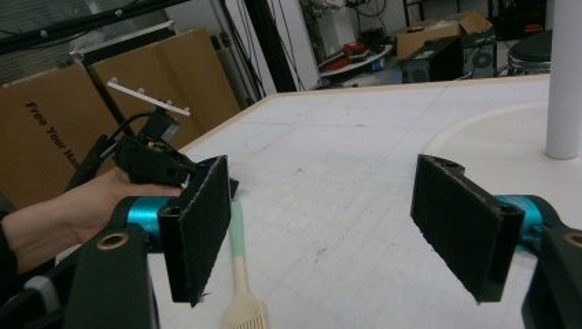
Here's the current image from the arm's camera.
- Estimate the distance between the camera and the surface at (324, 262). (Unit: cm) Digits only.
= 23.2
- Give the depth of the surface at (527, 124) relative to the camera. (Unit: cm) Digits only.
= 27.8
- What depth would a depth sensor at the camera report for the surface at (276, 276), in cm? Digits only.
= 23.7
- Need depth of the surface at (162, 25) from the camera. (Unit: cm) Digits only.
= 202.5
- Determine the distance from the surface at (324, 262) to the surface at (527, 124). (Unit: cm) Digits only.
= 23.2
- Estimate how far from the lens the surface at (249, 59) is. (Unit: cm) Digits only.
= 146.1
